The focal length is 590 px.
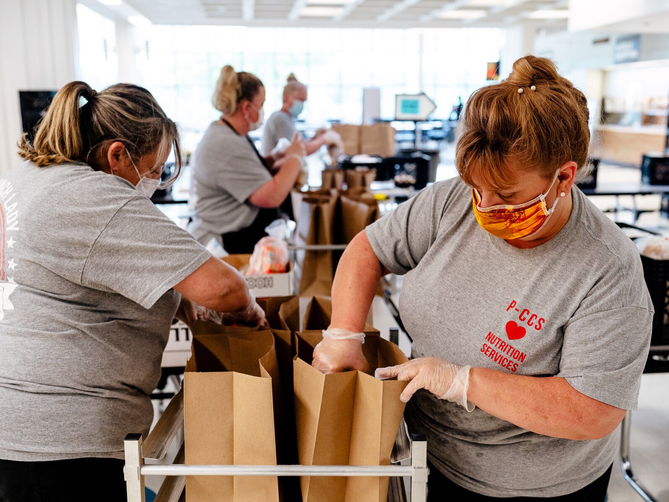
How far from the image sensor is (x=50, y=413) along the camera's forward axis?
1240mm

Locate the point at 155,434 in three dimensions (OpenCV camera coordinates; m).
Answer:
(-0.35, 0.36, 1.16)

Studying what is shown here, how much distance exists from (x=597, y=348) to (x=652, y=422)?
2558 millimetres

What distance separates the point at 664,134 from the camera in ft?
45.8

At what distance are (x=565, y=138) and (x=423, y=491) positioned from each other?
2.31 ft

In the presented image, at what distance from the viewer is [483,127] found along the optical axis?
1101 millimetres

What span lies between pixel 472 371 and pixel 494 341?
0.34 feet

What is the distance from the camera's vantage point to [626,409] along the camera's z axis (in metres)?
1.06

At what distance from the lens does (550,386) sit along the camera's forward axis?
1077 millimetres

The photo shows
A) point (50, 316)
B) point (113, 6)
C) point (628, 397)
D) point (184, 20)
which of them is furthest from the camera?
point (184, 20)

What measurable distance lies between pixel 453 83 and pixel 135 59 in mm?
11125

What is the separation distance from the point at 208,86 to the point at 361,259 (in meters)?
19.5

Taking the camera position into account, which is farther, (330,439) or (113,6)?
(113,6)

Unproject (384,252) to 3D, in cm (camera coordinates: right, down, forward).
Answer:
(12, 0, 143)

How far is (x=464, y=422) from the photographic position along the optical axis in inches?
49.2

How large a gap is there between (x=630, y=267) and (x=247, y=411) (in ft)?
2.53

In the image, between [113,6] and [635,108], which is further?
[635,108]

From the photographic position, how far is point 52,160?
1.32 metres

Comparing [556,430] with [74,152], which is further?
[74,152]

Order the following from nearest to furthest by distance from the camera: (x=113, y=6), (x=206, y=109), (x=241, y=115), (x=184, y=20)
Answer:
1. (x=241, y=115)
2. (x=113, y=6)
3. (x=184, y=20)
4. (x=206, y=109)

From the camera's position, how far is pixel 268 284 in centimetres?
209

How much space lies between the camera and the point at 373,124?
5214mm

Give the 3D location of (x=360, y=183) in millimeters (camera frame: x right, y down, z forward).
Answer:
(157, -407, 3512)
